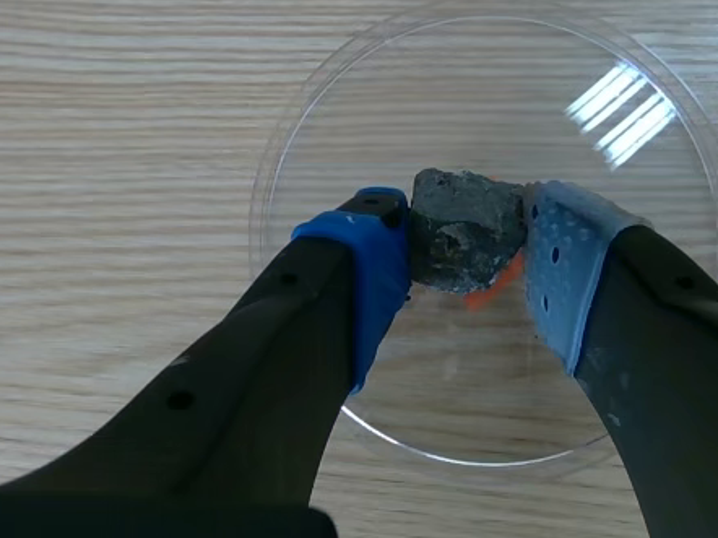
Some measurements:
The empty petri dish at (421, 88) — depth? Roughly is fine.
The empty petri dish at (421, 88) sits about 14cm away.

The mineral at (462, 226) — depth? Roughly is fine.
The mineral at (462, 226) sits about 14cm away.

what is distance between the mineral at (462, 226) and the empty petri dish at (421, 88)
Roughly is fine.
I'd say 3cm.

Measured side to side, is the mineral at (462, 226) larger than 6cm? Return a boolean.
false

